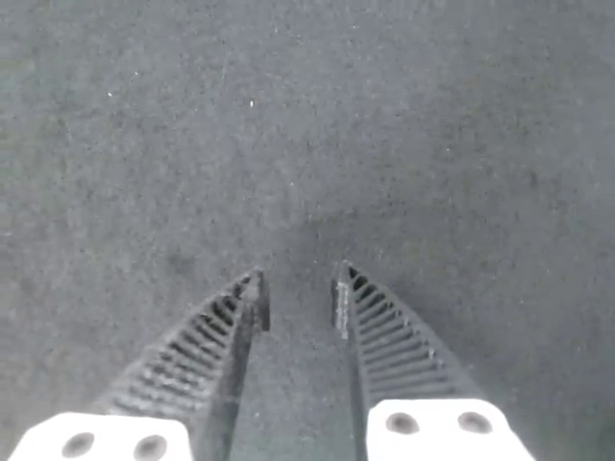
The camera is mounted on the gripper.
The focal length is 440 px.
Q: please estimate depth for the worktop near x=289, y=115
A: 15.2 cm
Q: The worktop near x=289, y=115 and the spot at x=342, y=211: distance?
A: 3.8 cm
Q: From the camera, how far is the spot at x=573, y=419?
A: 14.7 cm
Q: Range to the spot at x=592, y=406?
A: 14.8 cm
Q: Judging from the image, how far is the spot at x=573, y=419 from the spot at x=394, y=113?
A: 12.0 cm
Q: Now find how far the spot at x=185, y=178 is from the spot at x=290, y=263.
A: 4.7 cm
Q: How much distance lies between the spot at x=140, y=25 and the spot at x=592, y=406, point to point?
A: 20.3 cm
